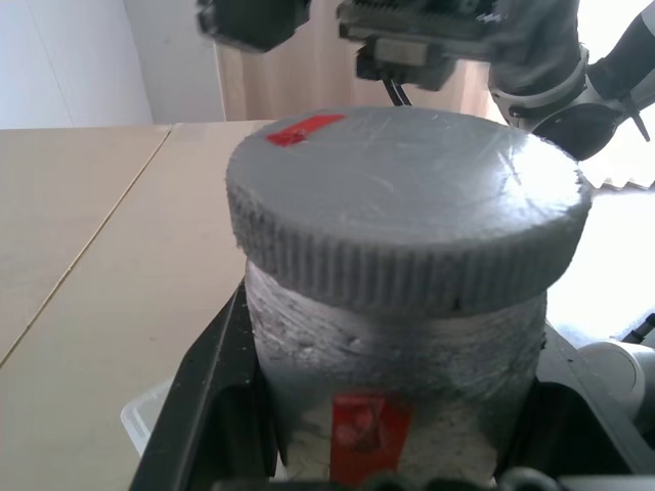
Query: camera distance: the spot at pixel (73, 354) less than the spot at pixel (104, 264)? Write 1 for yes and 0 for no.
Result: 1
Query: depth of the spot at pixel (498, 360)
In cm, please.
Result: 6 centimeters
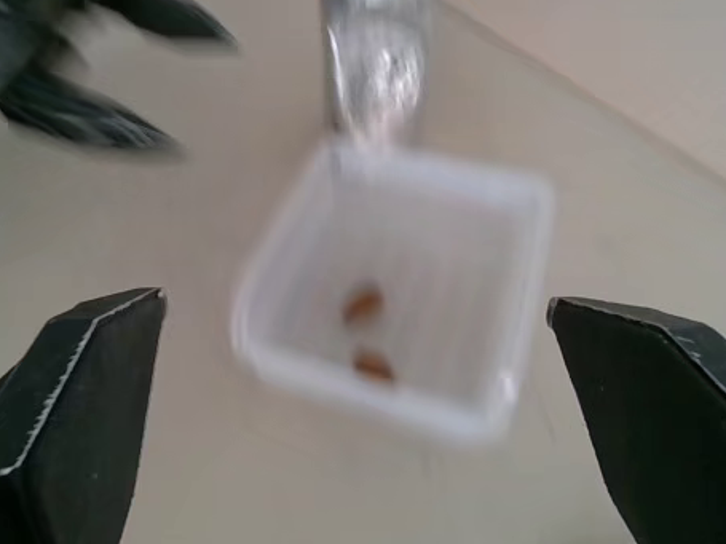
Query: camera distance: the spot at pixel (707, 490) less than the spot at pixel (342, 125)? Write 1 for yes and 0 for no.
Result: 1
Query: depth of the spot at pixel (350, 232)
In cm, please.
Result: 31 centimeters
